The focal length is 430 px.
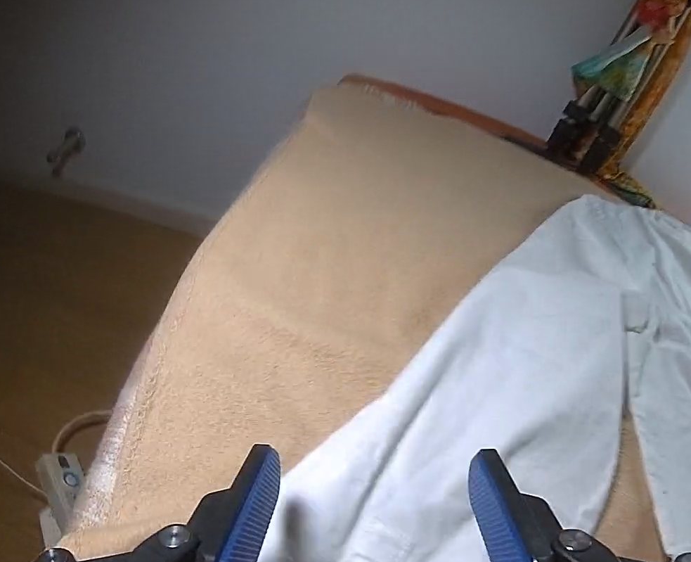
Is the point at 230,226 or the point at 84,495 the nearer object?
the point at 84,495

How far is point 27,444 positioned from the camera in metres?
0.43

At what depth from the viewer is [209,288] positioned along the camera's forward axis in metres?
0.20

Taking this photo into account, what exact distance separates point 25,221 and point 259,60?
1.858ft

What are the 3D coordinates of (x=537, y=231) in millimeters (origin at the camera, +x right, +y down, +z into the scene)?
(144, -41, 304)

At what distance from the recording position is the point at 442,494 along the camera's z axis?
145mm

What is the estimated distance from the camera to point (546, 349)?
198 mm

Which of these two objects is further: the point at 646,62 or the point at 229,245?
the point at 646,62

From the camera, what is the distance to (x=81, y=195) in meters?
0.72

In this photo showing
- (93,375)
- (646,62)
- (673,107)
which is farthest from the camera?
(93,375)

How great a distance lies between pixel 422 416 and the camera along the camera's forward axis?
16.5cm

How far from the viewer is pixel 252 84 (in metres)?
0.54

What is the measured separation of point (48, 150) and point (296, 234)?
0.73 m

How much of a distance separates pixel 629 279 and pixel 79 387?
662mm

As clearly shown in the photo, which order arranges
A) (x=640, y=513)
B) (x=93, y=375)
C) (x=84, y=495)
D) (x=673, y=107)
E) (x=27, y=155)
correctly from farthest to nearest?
(x=27, y=155), (x=93, y=375), (x=673, y=107), (x=640, y=513), (x=84, y=495)

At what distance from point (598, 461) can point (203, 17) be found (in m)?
0.62

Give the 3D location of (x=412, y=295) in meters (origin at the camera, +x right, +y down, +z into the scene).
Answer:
(0.036, 0.007, 0.232)

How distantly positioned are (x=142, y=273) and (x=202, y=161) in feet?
0.69

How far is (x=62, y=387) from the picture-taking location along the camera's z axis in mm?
508

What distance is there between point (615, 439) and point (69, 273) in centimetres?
76.8

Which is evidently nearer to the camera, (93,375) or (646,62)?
(646,62)

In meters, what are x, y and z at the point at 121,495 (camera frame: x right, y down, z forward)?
(-0.085, 0.076, 0.130)

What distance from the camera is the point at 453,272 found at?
0.26m
